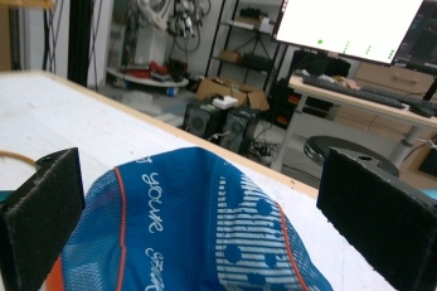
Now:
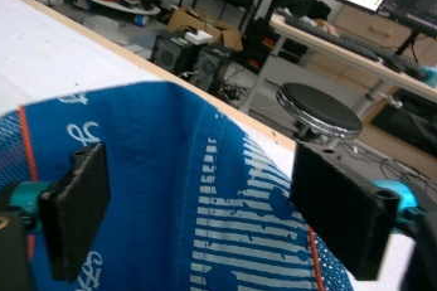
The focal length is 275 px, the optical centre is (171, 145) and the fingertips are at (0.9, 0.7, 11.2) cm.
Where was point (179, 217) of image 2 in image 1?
[207, 222]
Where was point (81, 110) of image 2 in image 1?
[148, 166]
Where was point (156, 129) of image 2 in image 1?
[191, 174]
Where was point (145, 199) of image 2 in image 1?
[187, 219]
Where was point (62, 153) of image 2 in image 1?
[139, 191]
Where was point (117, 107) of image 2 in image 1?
[168, 163]
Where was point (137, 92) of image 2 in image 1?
[180, 154]
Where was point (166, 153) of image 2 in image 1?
[198, 187]
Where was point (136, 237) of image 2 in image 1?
[183, 243]
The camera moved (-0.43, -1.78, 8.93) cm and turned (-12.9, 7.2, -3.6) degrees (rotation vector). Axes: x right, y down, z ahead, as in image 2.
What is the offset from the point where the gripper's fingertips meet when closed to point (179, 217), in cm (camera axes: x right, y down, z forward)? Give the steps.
Same point in image 1: (207, 222)
Lens distortion: small
Corrected for the turn = (207, 222) rotated by (12.9, -7.2, 3.6) degrees = (169, 159)
Disparity in y = 159 - 217 = -58 px
Pixels from centre = 159 - 145 = 14 px
Depth = (focal length × move down - pixels from centre × move ahead) / disparity = (275 × (-1.78) - 14 × 8.93) / (-58) = (-489.5 - 125.02) / (-58) = -614.52 / (-58) = 10.6 cm
Right of the camera = (x - centre x) × depth / focal length = (179 - 171) × 10.6 / 275 = 0.3 cm
Down from the camera = (y - centre y) × depth / focal length = (217 - 145) × 10.6 / 275 = 2.8 cm
Offset = (right, down, depth) - fingertips = (0.3, 2.8, 10.6) - (0.9, 0.7, 11.2) = (-0.6, 2.1, -0.6) cm
Between the fingers? no
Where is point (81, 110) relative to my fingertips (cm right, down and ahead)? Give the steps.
Same point in image 1: (148, 166)
Lens distortion: small
Corrected for the turn = (148, 166) rotated by (12.9, -7.2, 3.6) degrees = (113, 101)
Disparity in x = 113 - 81 = 32 px
Pixels from centre = 113 - 171 = -58 px
Depth = (focal length × move right - pixels from centre × move ahead) / disparity = (275 × (-0.43) - (-58) × 8.93) / 32 = (-118.25 - (-517.94)) / 32 = 399.69 / 32 = 12.5 cm
Right of the camera = (x - centre x) × depth / focal length = (81 - 171) × 12.5 / 275 = -4.1 cm
Down from the camera = (y - centre y) × depth / focal length = (110 - 145) × 12.5 / 275 = -1.6 cm
Offset = (right, down, depth) - fingertips = (-4.1, -1.6, 12.5) - (0.9, 0.7, 11.2) = (-5.0, -2.3, 1.3) cm
Between the fingers? no
